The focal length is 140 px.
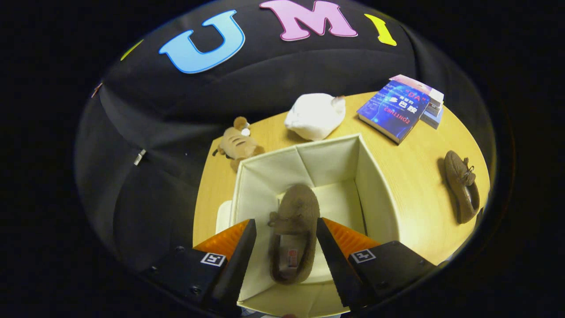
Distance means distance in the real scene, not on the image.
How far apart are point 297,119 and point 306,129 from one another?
0.04m

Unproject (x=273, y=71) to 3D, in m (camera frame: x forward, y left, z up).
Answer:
(0.443, 0.048, 0.408)

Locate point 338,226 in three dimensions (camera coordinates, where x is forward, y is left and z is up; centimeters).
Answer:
(11.7, -4.9, -6.6)

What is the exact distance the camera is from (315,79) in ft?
1.60

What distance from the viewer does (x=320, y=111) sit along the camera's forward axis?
329mm

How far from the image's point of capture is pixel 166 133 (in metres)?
0.58

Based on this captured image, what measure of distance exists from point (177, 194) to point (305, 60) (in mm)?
1015

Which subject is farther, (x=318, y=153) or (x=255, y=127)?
(x=255, y=127)

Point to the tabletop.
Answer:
(410, 176)

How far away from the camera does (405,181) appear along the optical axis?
255 mm

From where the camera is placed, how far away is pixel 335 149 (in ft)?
0.65

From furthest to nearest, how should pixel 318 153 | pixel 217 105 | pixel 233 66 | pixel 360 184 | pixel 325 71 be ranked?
pixel 217 105, pixel 325 71, pixel 233 66, pixel 360 184, pixel 318 153

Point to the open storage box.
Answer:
(375, 185)

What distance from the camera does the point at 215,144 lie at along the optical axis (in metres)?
0.64

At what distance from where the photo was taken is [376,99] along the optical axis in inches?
14.05

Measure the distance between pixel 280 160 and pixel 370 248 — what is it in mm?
179

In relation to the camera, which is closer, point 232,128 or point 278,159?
point 278,159

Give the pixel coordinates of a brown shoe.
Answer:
[293,229]

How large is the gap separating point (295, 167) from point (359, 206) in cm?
16.0

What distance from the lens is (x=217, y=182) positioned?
0.47 metres
